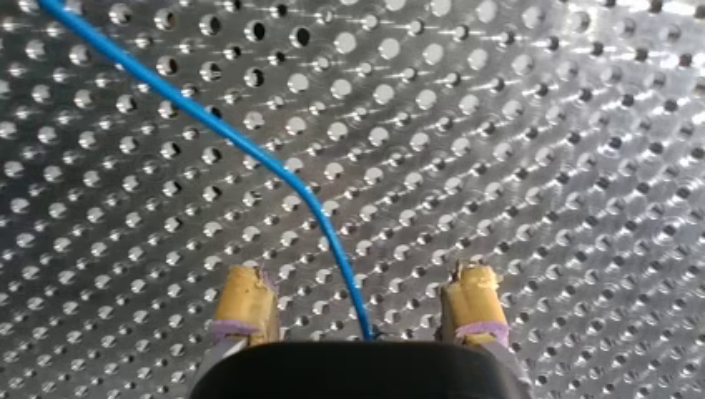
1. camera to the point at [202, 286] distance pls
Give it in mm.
274 millimetres
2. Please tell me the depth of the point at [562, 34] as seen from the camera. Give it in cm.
22.0 centimetres
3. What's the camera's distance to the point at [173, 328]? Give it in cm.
28.6 centimetres
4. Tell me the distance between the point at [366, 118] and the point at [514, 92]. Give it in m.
0.069 metres
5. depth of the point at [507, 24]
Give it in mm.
219 millimetres
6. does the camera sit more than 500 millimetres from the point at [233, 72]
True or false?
false
